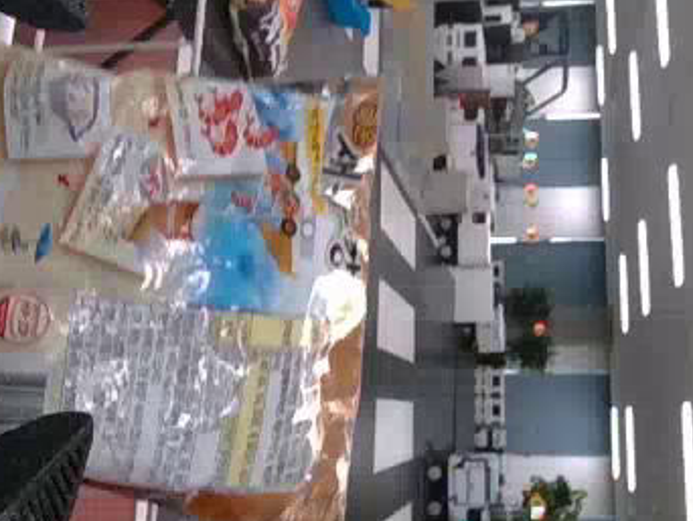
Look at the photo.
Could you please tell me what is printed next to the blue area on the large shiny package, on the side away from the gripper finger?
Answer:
Pictures of red, shrimp-like shapes on a white background are next to the blue area.
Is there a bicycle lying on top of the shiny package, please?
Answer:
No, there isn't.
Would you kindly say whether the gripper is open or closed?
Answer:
It can't be told for sure, as only one dark finger is clearly visible.
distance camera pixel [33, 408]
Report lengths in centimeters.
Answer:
24.0
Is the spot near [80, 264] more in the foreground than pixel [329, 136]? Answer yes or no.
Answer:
Yes.
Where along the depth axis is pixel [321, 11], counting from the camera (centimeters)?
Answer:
158.5
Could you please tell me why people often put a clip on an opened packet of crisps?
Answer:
A clip keeps air and moisture out so the crisps stay crunchy for longer.
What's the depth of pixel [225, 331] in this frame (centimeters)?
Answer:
25.9
